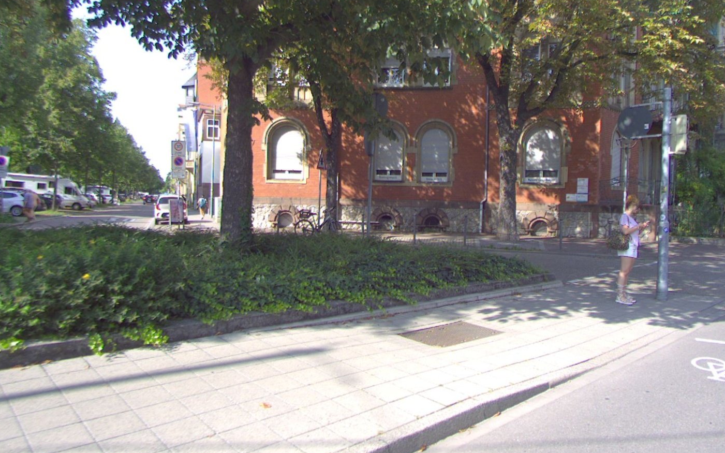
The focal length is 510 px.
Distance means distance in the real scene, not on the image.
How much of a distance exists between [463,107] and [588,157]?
211 inches

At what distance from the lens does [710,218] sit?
71.6 ft

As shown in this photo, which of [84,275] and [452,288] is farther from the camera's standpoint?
[452,288]

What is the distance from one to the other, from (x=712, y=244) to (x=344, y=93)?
54.5 feet

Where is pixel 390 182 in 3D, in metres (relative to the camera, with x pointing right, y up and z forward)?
(1.25, 1.86, 22.50)

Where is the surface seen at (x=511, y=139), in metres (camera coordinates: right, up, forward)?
(5.27, 2.96, 18.11)

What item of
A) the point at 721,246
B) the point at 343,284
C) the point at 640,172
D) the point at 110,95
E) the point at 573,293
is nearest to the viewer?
the point at 343,284

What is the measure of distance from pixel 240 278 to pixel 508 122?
569 inches

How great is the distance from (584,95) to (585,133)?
1.49 m

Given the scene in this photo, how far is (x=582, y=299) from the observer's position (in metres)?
8.32

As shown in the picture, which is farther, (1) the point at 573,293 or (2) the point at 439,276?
(1) the point at 573,293

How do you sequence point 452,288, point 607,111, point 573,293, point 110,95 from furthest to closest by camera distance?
point 110,95
point 607,111
point 573,293
point 452,288

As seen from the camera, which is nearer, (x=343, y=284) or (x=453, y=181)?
(x=343, y=284)

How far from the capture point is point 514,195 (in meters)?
18.3

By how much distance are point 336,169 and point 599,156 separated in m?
10.5

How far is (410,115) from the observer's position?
22.3m

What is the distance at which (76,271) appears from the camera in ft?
15.0

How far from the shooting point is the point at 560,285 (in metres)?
9.70

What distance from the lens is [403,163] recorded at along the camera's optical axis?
74.0 feet

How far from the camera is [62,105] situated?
33833mm

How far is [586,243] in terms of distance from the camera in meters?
17.3

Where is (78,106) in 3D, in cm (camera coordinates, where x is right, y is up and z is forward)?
(-1885, 764, 3379)

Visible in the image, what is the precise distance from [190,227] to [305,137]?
1298 cm
